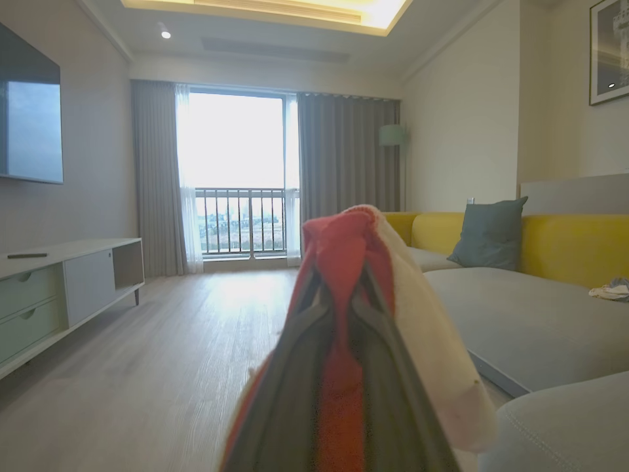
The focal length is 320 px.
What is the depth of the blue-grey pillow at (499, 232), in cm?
187.7
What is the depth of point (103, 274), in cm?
166.3
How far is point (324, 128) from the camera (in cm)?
347.4
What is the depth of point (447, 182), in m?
2.92
